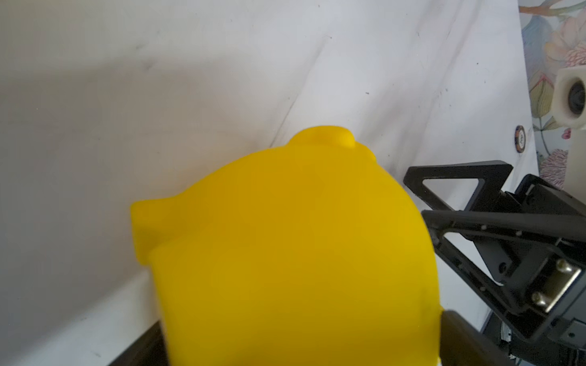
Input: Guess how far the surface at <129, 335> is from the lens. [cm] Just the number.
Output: 12.3
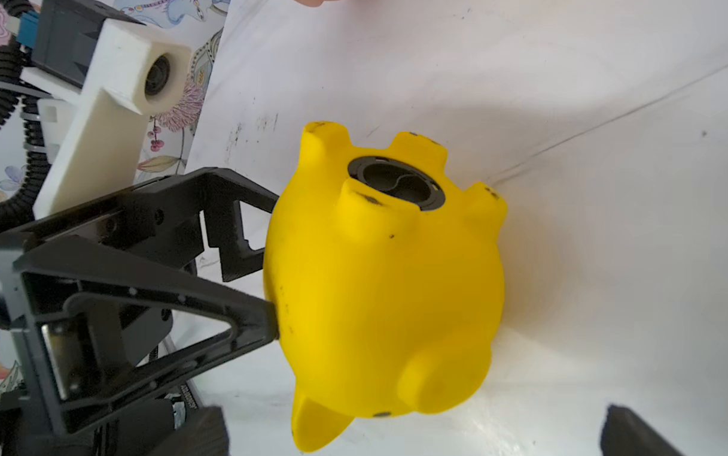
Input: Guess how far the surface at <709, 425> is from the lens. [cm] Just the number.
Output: 12.6
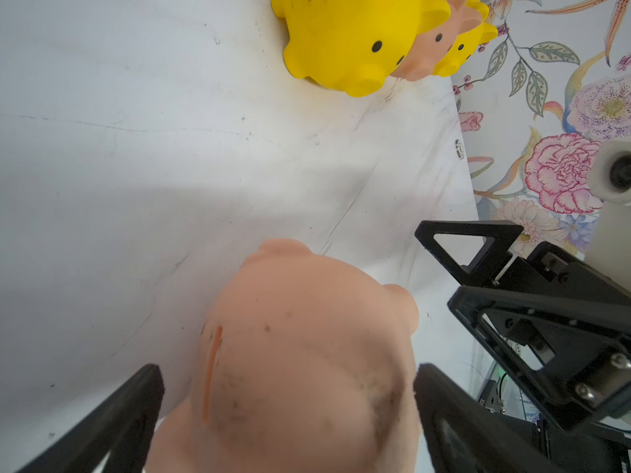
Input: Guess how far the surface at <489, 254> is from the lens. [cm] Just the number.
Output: 22.7
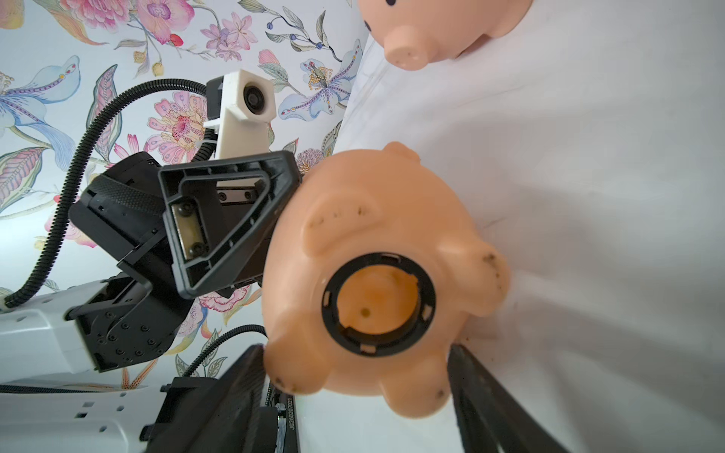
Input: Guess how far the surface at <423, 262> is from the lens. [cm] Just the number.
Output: 8.5
